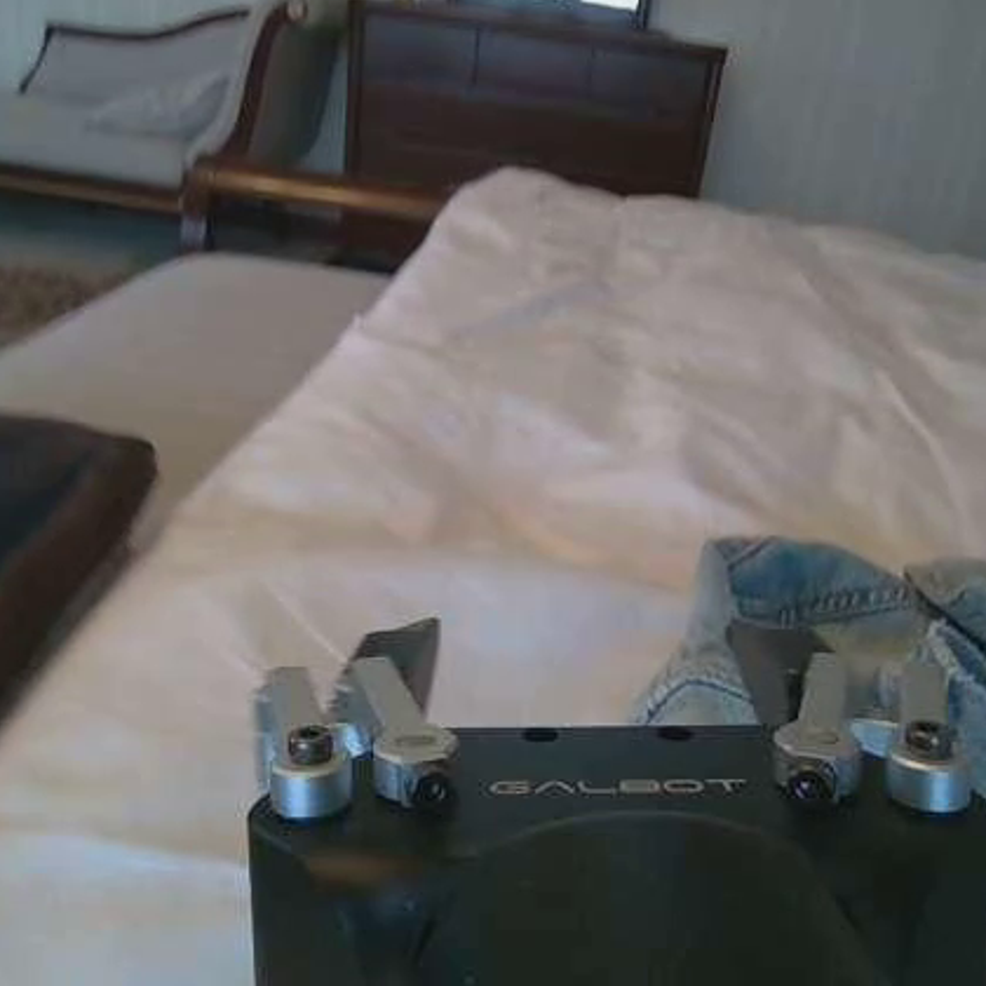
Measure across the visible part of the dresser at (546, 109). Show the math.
Actual size: about 114.4 cm
Opposite edges: (351, 85), (710, 130)
Size in the image = sqrt((710 - 351)^2 + (130 - 85)^2) = 362 px
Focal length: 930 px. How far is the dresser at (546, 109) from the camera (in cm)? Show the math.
Distance = focal length * actual size / size in the image = 930 * 114.4 / 362 = 293.9 cm
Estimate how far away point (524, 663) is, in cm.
38.0
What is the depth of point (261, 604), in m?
0.363
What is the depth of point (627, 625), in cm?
41.5
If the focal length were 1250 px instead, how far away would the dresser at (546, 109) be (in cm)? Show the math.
Distance = focal length * actual size / size in the image = 1250 * 114.4 / 362 = 395.0 cm
